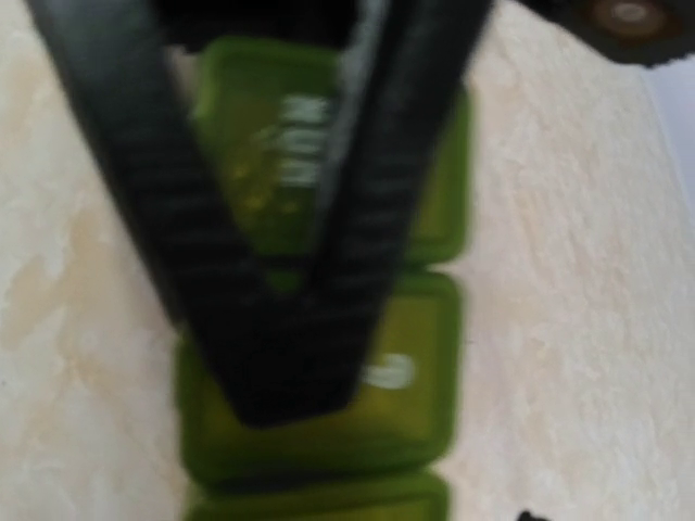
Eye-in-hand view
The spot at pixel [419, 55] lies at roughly 6 cm from the camera.
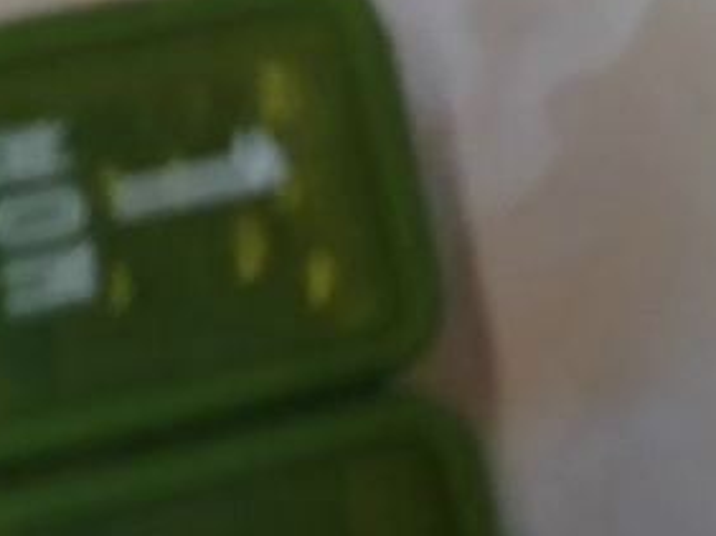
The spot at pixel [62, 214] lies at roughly 8 cm from the camera.
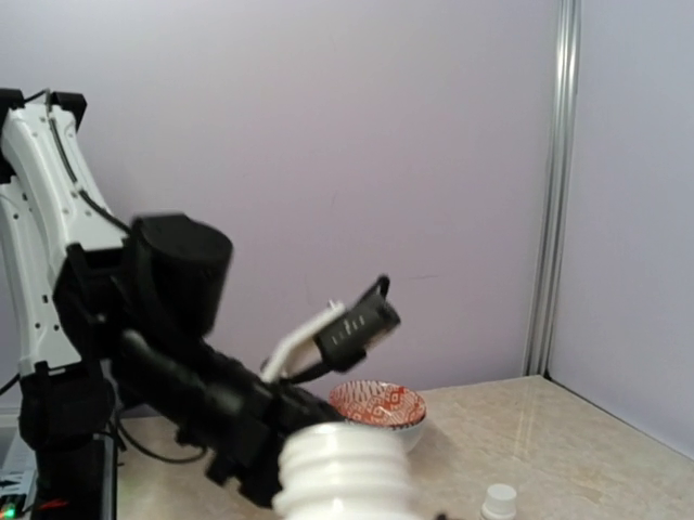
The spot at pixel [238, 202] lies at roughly 76 cm from the camera.
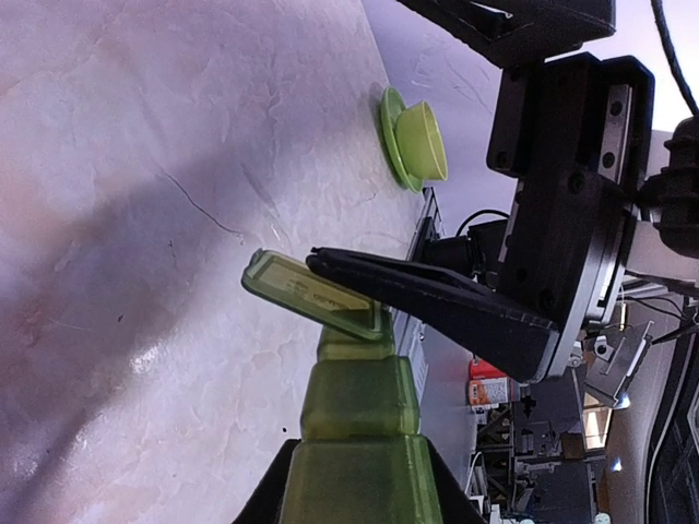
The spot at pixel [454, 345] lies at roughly 67 cm from the camera.
